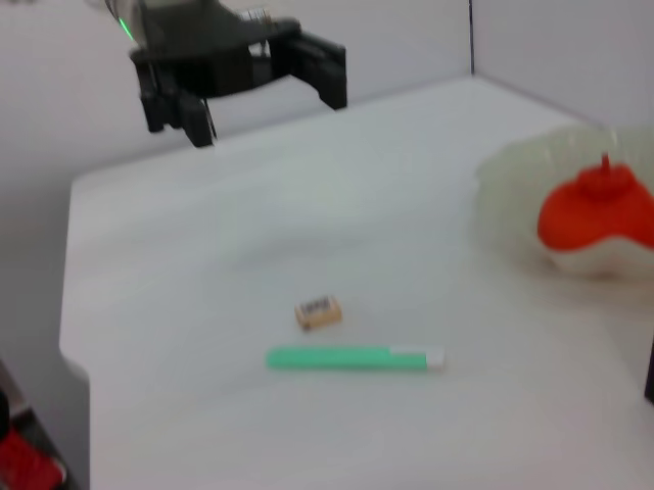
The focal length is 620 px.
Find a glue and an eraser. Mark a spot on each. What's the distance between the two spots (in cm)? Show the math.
Glue: at (353, 357), depth: about 42.7 cm
Eraser: at (318, 311), depth: about 46.9 cm
Offset in the image plane: about 3.7 cm
Depth offset = 46.9 - 42.7 = 4.2 cm
Straight-line distance = sqrt(offset in the image plane^2 + depth offset^2) = sqrt(3.7^2 + 4.2^2) = 5.6 cm
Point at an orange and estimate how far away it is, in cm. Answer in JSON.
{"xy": [598, 209], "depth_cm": 45.9}
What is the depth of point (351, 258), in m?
0.549
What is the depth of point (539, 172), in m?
0.559
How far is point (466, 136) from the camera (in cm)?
74.6
